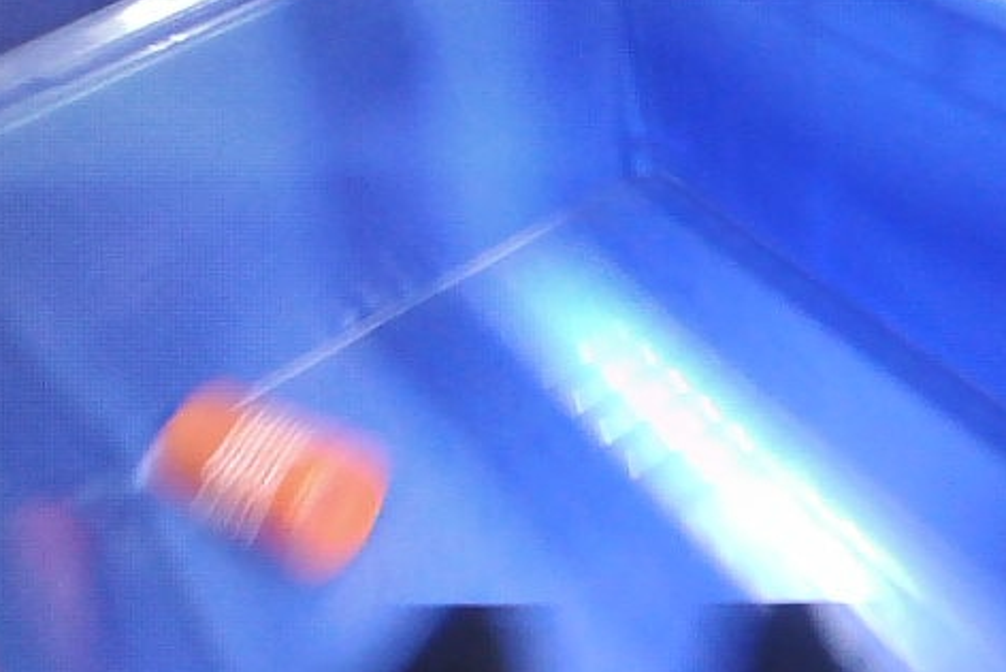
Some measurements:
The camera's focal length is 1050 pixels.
> how wide the orange cylinder located at x=278, y=478 is? (Unit: centimeters) Roughly is fine.
6
> Find the distance between the blue bin located at x=742, y=254 and the orange cylinder located at x=278, y=478. (Unit: centimeters) Roughly is fine.
22
